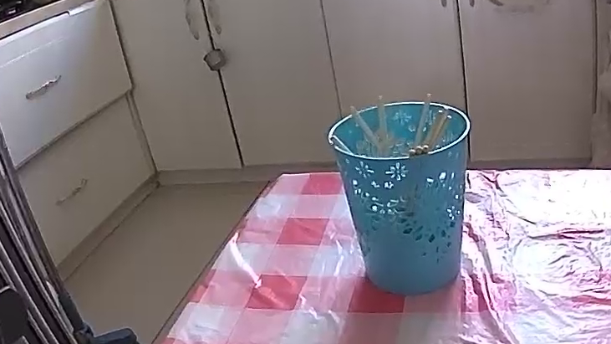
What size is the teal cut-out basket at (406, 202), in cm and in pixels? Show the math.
Real span ≈ 19.3 cm
Edge pixels: (391, 104), (442, 286)
Apparent span = sqrt((442 - 391)^2 + (286 - 104)^2) = 189 px
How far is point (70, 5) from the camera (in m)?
1.294
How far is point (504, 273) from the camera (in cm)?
51.0
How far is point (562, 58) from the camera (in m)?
1.234
